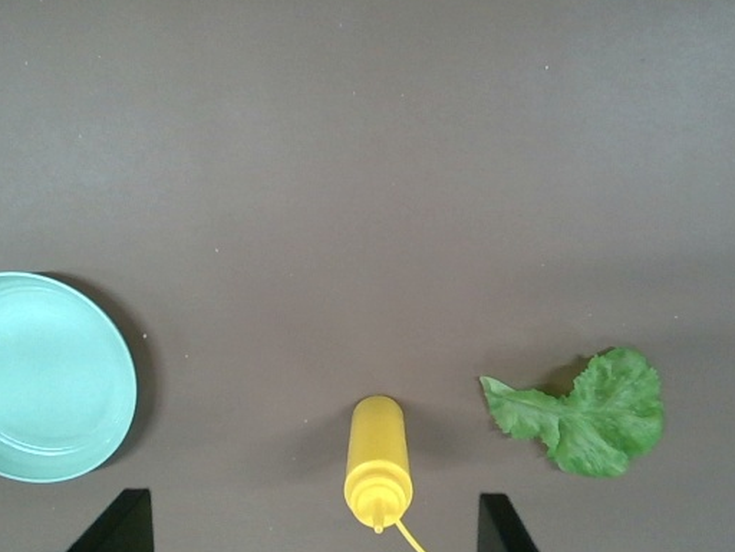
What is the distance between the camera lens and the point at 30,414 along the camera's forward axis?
20.13 inches

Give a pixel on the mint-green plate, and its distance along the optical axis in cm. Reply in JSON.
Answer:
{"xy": [26, 375], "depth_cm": 50.6}

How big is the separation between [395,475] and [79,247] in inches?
13.46

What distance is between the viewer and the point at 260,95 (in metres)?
0.469

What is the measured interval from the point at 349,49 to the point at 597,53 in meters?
0.202

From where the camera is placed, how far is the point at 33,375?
0.506m

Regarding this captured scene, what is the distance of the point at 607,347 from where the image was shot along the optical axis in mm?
499

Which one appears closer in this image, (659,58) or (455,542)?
(659,58)

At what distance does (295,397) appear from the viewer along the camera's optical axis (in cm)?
51.0

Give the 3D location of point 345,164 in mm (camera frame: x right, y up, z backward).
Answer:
(-19, 94, -477)

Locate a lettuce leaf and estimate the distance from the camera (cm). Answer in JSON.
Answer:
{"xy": [590, 413], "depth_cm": 49.4}

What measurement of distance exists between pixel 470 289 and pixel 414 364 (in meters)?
0.084

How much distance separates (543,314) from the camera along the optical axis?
49.5cm

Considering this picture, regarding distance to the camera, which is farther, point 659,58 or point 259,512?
point 259,512

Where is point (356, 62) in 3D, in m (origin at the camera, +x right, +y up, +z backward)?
(-0.009, 0.175, -0.465)

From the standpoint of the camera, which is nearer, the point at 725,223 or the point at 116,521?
the point at 116,521

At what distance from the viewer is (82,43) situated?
0.465m

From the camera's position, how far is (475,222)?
48.4 cm

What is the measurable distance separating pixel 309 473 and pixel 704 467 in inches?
14.68

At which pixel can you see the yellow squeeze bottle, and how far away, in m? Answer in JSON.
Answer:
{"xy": [379, 459], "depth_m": 0.381}
